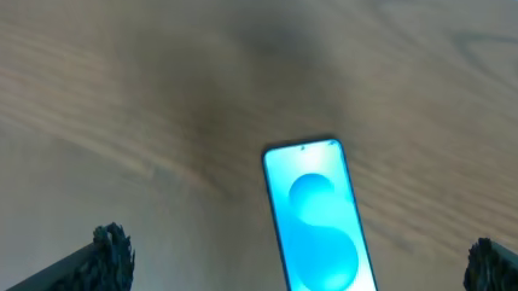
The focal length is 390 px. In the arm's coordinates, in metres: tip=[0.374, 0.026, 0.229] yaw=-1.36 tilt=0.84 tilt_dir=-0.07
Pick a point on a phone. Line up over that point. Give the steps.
Phone: pixel (321, 239)
Where the gripper would land: (207, 263)
Gap right in the picture ≈ 0.092 m
Gap up in the picture ≈ 0.019 m
Picture right, in the arm's axes = (cos(yaw), sin(yaw)) = (cos(-1.36), sin(-1.36)) = (0.209, -0.978)
Picture up, in the arm's axes = (-sin(yaw), cos(yaw)) = (0.978, 0.209)
Move = gap right · picture right + gap up · picture up = 0.092 · (0.209, -0.978) + 0.019 · (0.978, 0.209) = (0.038, -0.086) m
New position = tip + move = (0.374, 0.026) + (0.038, -0.086) = (0.412, -0.060) m
Distance to move = √(0.038² + (-0.086)²) = 0.094 m
Already lined up (within 0.02 m)? 0.094 ≥ 0.02, so no
